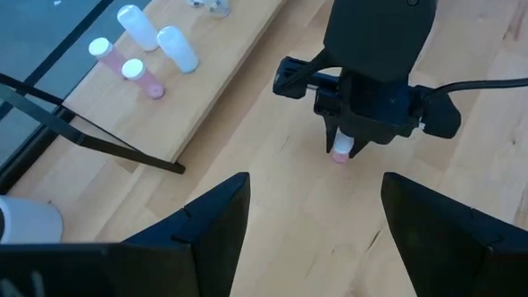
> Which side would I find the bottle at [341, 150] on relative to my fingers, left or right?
Right
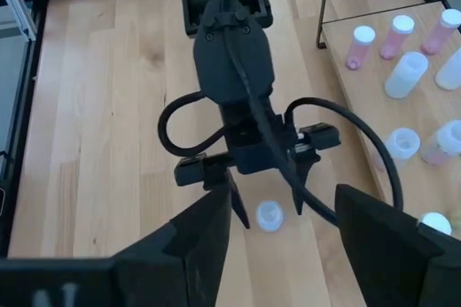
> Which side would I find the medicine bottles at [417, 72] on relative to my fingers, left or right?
Right
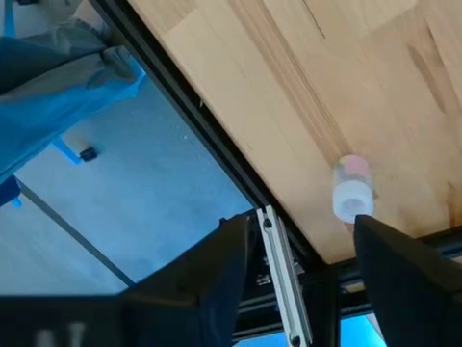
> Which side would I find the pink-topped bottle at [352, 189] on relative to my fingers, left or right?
Right
